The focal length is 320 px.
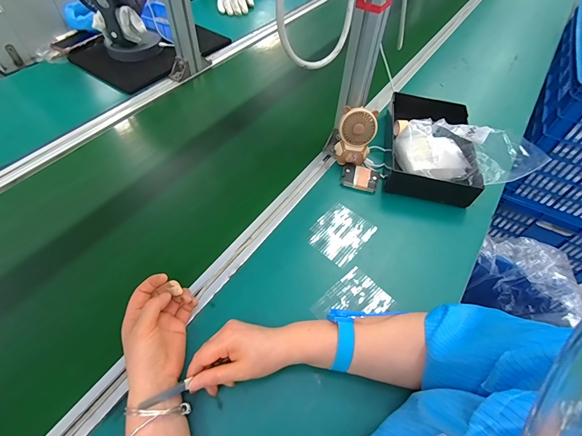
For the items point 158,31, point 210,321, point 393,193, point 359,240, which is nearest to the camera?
point 210,321

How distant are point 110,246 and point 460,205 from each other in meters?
0.679

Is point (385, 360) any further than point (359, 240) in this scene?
No

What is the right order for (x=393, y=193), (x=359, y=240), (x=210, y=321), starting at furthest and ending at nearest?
(x=393, y=193) > (x=359, y=240) > (x=210, y=321)

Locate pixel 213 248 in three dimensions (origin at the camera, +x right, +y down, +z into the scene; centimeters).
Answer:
(-17.9, 7.2, 74.2)

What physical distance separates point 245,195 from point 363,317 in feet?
1.521

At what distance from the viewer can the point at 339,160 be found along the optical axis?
61.8cm

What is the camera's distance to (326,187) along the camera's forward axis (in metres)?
0.609

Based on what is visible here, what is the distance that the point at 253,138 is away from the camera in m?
0.742

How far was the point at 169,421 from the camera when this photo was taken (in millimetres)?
336

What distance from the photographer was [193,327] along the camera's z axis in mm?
429

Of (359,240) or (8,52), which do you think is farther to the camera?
(8,52)

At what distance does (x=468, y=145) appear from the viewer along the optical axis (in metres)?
0.618

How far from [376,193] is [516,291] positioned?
1.314 feet

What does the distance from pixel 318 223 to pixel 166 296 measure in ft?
0.882

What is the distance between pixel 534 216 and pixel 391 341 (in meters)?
0.970

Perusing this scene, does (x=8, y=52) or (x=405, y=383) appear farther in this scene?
(x=8, y=52)

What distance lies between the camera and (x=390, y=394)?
391 mm

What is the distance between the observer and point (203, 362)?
1.204 ft

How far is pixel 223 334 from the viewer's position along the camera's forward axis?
0.373m

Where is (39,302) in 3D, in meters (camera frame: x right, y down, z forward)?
(-0.406, 0.137, 0.517)

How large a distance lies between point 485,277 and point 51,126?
1.152 metres

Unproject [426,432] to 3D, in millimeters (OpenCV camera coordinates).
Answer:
(106, 169, 251)
